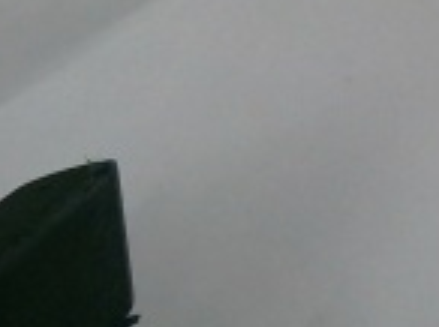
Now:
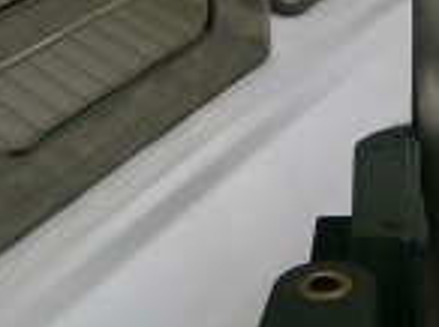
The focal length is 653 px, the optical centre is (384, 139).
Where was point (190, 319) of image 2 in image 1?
out of view
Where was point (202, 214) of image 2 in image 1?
out of view
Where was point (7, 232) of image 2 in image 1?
out of view
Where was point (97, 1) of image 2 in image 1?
out of view
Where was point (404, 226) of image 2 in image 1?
on the gripper
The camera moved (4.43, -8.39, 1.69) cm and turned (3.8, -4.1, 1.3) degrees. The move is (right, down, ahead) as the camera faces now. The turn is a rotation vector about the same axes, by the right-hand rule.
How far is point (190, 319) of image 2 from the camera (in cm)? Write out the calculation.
Match in image 1: out of view, so can't triangulate
Depth: about 19.0 cm
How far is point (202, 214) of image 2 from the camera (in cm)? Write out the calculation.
Match in image 1: out of view, so can't triangulate
Depth: about 21.6 cm
